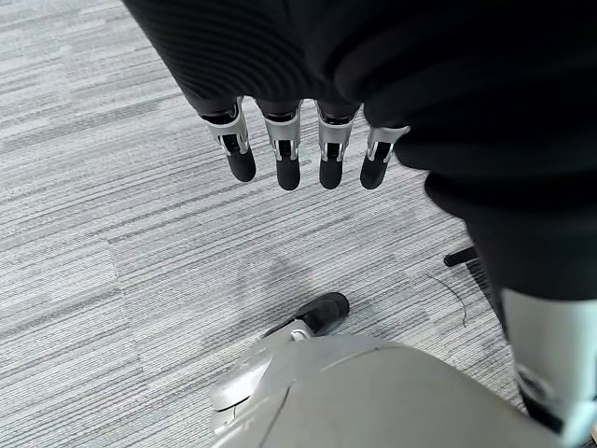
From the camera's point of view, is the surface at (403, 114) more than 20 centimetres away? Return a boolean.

false

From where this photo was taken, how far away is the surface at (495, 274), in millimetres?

69

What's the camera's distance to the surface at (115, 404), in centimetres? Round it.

51

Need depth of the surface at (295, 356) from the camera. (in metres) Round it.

0.19

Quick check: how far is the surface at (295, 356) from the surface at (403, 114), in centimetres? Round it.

17

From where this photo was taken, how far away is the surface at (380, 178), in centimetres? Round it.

19

